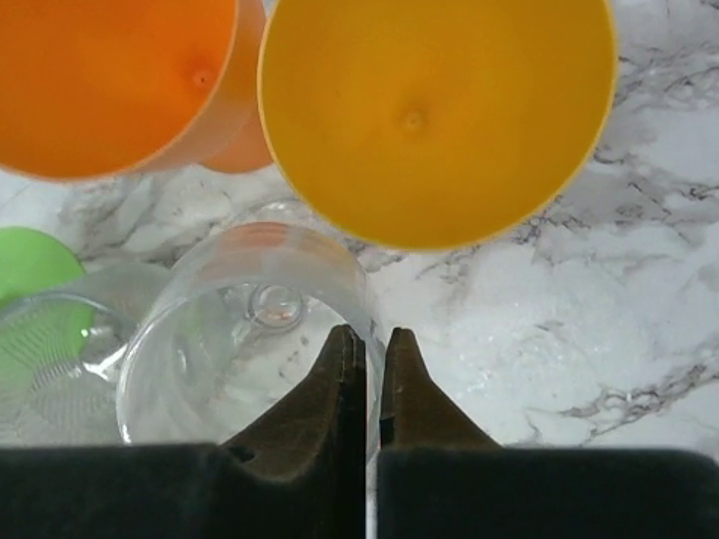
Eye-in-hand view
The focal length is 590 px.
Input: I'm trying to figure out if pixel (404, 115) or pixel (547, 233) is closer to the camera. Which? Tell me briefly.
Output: The nearer one is pixel (404, 115).
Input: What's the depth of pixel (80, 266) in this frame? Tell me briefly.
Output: Maybe 12.3 inches.
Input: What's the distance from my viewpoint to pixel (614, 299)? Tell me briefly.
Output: Somewhere near 12.0 inches.
